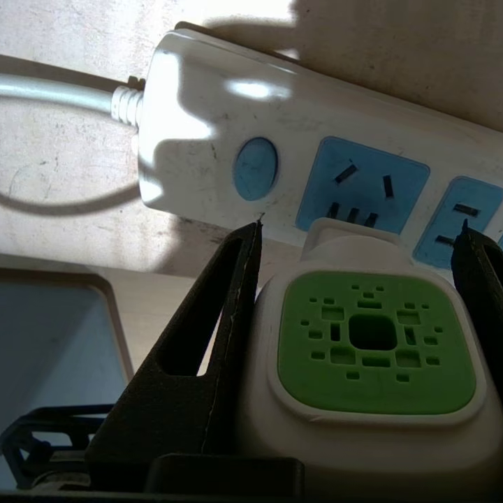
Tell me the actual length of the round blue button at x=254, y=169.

0.021 m.

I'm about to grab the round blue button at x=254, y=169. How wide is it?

0.015 m.

